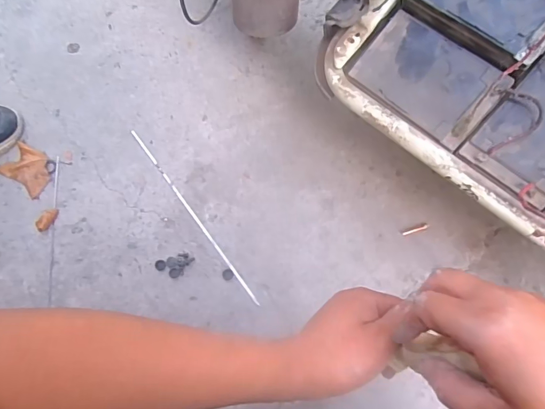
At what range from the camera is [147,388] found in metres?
0.26

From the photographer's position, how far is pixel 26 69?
0.69 metres

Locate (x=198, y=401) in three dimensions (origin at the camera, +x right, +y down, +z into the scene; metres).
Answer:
(-0.049, 0.128, 0.276)

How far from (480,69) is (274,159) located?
31.9 centimetres

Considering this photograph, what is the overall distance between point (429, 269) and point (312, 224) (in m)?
0.18

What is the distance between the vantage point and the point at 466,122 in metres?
0.43

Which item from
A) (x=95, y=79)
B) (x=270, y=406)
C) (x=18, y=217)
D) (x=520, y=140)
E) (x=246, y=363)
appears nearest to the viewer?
(x=246, y=363)

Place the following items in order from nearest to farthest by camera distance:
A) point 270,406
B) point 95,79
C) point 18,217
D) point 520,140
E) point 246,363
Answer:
point 246,363
point 520,140
point 270,406
point 18,217
point 95,79

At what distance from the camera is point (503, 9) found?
1.294 ft

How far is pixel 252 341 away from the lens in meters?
0.30

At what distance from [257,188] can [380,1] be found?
315 millimetres

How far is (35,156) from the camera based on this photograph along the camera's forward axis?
64.4cm

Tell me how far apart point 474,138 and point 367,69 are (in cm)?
13.9

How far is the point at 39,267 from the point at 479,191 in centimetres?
60.4

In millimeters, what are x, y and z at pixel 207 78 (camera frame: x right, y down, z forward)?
(-118, -226, 697)

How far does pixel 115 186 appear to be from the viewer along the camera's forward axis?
2.087 ft

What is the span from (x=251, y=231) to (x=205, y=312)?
0.13m

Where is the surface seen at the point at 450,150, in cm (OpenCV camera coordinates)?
(19.4, -6.0, 44.2)

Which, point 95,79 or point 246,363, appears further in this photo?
point 95,79

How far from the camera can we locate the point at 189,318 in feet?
1.91

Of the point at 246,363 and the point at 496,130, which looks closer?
the point at 246,363

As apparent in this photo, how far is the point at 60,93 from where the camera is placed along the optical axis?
688mm

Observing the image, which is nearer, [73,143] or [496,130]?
[496,130]
